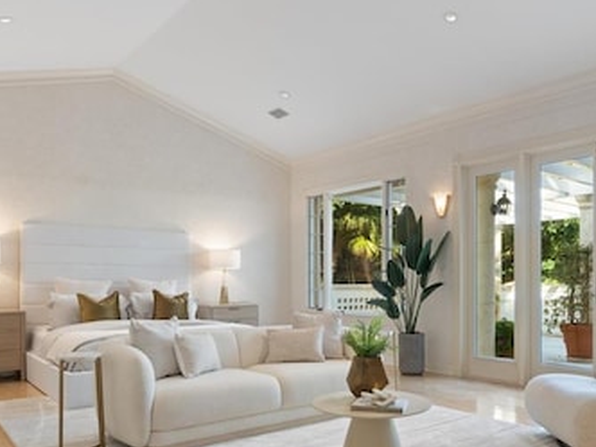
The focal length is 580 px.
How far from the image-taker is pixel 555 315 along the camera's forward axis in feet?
16.9

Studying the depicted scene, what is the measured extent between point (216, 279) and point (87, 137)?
225 centimetres

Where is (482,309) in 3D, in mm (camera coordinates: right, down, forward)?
(1912, 896, 5824)

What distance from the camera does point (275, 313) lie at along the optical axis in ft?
26.5

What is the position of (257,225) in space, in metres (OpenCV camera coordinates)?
(-0.53, 0.05, 8.08)

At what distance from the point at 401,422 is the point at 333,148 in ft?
14.4

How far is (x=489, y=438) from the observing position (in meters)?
3.49

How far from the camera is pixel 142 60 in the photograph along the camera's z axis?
6643 mm

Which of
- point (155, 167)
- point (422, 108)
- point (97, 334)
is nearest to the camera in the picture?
point (97, 334)

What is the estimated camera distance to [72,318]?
604 centimetres

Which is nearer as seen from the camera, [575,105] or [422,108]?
[575,105]

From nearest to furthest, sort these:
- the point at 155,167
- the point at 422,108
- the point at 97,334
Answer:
1. the point at 97,334
2. the point at 422,108
3. the point at 155,167

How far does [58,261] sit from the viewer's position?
6.51 meters

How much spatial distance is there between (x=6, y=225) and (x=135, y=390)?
12.7 ft

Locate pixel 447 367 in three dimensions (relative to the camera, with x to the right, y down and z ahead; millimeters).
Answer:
(1602, 1532, 5953)

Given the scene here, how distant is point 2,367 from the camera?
5713mm

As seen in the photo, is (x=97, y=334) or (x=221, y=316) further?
(x=221, y=316)

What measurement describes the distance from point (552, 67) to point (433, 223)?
2.00 metres

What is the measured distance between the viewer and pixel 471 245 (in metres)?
5.90

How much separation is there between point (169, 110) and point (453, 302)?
165 inches

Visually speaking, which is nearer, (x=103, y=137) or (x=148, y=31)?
(x=148, y=31)

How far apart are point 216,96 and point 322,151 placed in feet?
5.14

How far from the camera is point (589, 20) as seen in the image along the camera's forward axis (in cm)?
428
